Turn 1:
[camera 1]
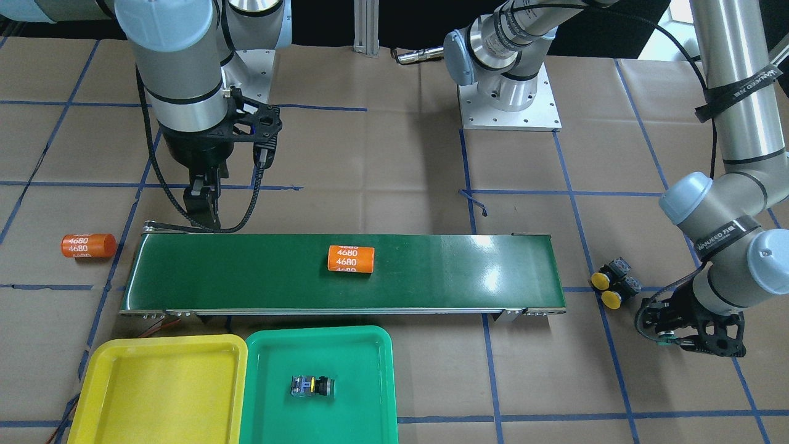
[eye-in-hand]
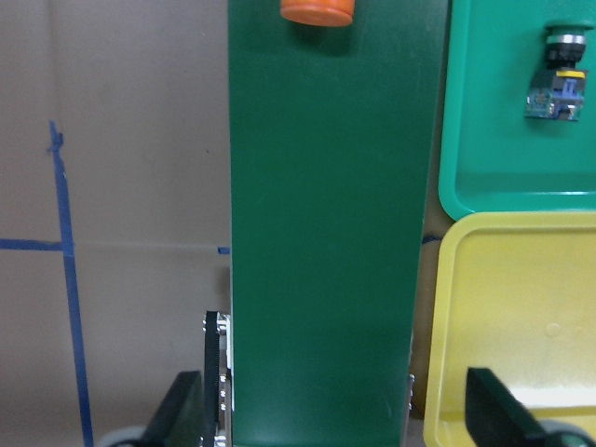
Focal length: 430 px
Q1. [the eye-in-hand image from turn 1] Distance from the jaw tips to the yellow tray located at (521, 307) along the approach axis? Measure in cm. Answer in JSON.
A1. {"answer_cm": 27}

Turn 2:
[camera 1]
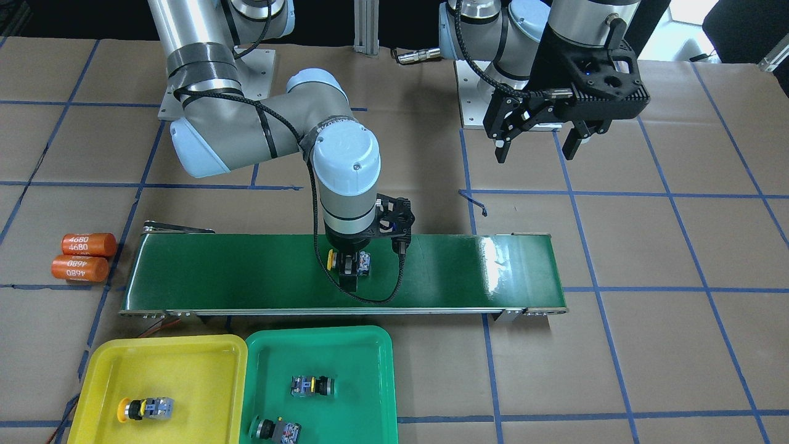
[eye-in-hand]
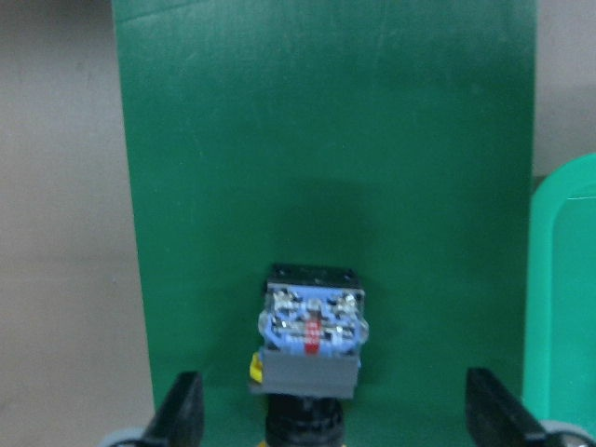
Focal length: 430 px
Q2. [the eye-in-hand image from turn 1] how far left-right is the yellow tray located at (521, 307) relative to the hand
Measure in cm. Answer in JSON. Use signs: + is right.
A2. {"right_cm": 21}

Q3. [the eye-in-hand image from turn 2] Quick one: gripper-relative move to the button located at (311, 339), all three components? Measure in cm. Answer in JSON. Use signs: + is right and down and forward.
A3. {"right_cm": -1, "down_cm": -2, "forward_cm": -1}

